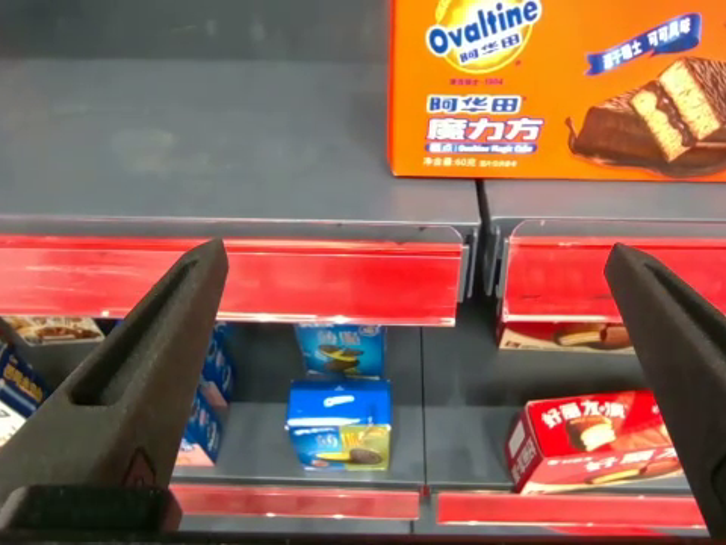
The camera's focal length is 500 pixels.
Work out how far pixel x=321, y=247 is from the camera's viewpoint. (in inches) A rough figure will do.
~9 in
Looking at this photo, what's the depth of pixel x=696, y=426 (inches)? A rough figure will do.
~3 in
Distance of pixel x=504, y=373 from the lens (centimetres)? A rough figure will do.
~59 cm
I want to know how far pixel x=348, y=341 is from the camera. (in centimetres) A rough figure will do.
~54 cm
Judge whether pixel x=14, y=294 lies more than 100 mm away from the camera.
yes
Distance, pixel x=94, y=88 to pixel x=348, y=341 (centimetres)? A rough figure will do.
~33 cm
